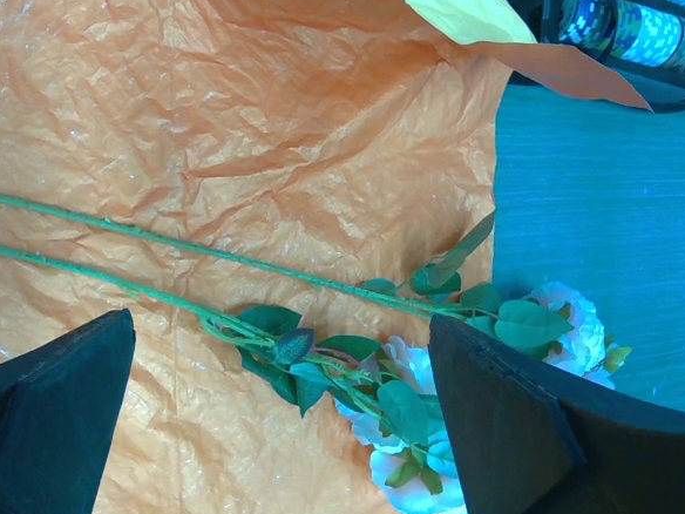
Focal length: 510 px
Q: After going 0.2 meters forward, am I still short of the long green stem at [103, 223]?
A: nope
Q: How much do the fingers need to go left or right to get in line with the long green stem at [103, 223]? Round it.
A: left: 10 centimeters
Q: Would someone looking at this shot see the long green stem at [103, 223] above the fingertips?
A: yep
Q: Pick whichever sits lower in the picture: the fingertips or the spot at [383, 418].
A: the spot at [383, 418]
